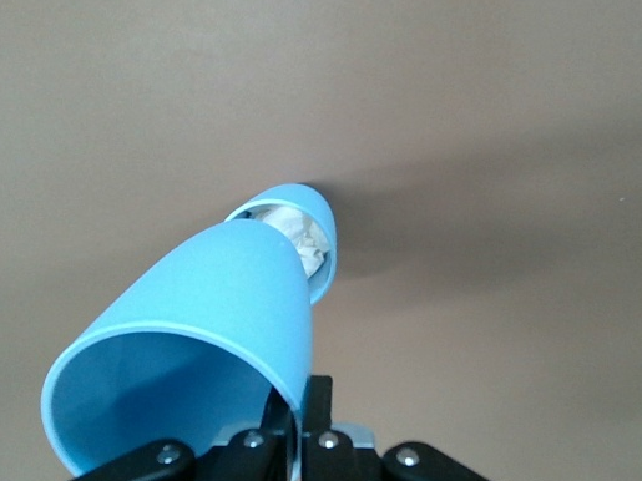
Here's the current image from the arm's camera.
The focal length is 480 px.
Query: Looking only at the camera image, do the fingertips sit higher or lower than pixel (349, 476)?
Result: Higher.
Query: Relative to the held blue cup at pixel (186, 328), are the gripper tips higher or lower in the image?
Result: Lower.
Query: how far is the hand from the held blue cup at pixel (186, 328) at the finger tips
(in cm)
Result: 6.0 cm.
